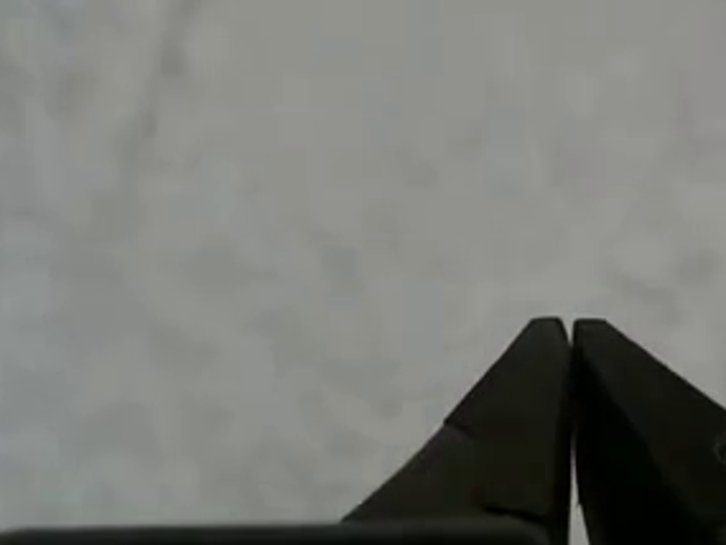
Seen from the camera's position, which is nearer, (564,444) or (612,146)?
(564,444)

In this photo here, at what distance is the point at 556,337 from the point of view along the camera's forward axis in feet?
0.326

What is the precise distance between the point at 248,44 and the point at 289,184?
0.044 meters

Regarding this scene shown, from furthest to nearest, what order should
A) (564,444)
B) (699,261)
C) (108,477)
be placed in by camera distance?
(699,261) → (108,477) → (564,444)

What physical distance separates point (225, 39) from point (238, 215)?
5.3 cm

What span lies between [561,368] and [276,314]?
0.149 meters

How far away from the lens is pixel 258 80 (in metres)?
0.244

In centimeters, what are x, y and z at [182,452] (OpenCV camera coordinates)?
(-4.3, 4.4, 21.5)

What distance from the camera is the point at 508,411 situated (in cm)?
7.8

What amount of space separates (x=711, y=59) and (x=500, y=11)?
0.322 ft

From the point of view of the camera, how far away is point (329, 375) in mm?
230

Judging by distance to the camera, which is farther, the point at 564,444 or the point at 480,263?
the point at 480,263

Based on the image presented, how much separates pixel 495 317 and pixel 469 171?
0.047 meters

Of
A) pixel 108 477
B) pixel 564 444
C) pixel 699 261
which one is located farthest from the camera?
pixel 699 261

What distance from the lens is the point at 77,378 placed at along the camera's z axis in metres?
0.211

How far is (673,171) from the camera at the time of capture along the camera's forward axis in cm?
29.4

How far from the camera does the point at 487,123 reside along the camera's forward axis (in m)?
0.268

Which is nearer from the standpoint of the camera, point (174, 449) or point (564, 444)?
point (564, 444)

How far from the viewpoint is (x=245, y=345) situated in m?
0.225

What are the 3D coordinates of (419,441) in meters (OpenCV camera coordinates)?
(0.017, 0.048, 0.240)

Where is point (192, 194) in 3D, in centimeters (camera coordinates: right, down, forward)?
(-4.5, -2.1, 23.0)

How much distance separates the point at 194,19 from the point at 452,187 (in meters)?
0.090

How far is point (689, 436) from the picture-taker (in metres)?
0.069
